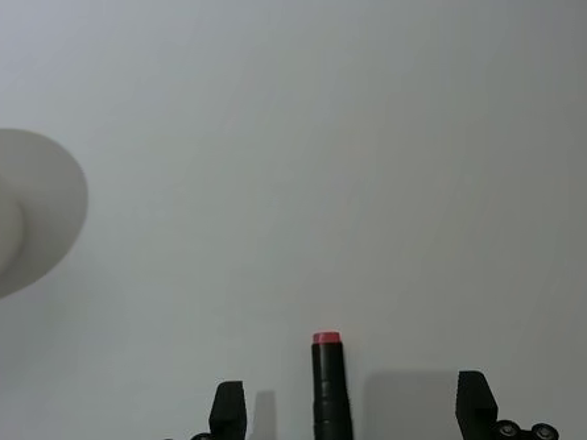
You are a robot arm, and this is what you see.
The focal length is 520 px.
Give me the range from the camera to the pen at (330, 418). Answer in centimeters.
About 23.3 cm

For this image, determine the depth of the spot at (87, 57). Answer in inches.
About 13.6 in

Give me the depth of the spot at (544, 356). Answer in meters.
About 0.269 m

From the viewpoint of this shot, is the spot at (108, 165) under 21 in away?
Yes

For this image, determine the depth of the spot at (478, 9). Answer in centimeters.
About 37.9 cm

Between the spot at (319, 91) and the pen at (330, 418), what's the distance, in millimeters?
About 205 mm

